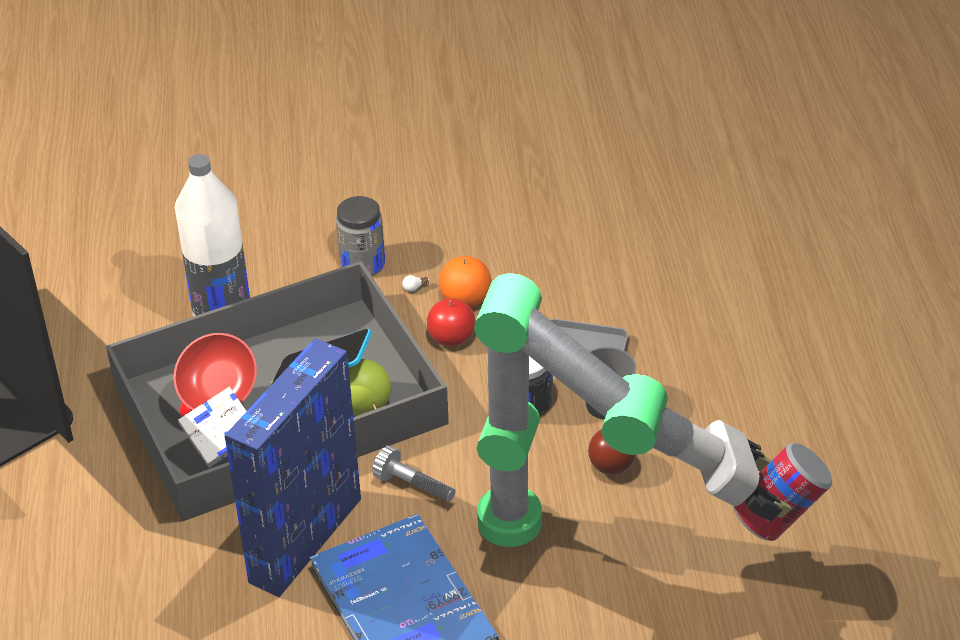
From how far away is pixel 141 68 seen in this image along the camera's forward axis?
3.353 m

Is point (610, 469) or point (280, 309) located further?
point (280, 309)

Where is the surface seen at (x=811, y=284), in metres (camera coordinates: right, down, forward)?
(0.507, -0.054, 2.904)

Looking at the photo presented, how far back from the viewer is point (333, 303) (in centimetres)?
287.2

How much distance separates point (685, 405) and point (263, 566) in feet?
2.176

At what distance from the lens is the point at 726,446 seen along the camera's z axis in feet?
7.599

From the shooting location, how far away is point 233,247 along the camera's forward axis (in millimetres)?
2730

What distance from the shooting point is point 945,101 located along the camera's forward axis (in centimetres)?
323.5

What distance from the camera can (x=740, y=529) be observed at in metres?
2.550

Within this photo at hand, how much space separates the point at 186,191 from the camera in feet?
8.775

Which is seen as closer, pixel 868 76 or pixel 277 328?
pixel 277 328

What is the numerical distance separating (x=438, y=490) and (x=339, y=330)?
381mm

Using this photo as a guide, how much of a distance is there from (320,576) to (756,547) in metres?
0.579

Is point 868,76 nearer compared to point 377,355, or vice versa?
point 377,355

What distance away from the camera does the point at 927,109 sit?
10.563 ft

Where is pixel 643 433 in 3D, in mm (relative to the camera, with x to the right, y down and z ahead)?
(193, 134, 2242)

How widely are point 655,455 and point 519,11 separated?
1.116 metres
